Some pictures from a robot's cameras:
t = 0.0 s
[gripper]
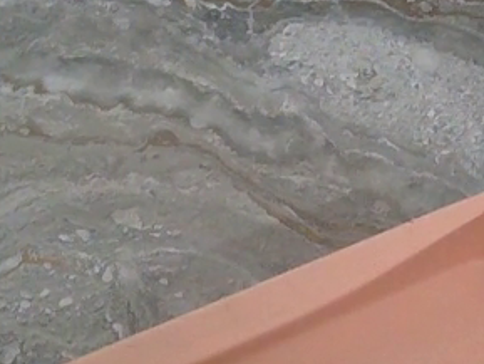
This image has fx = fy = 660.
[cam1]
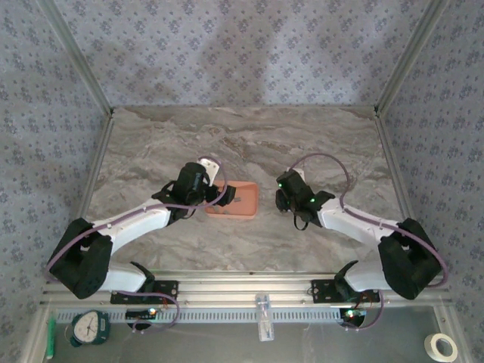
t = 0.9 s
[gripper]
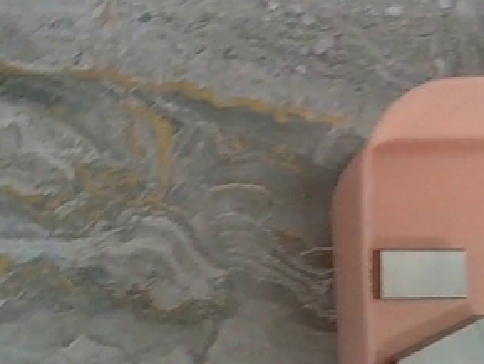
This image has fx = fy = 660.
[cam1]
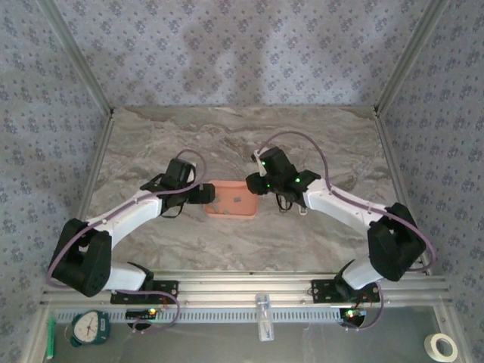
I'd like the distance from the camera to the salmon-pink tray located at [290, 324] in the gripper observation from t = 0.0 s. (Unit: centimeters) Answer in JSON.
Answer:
{"answer_cm": 20.3}
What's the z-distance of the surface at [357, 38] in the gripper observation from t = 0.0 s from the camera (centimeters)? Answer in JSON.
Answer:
{"answer_cm": 27.4}
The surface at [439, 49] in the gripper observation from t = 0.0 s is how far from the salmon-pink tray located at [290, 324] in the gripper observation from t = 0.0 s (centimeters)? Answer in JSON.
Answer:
{"answer_cm": 13.9}
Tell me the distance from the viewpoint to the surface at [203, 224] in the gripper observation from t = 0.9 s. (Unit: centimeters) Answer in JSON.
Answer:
{"answer_cm": 16.2}
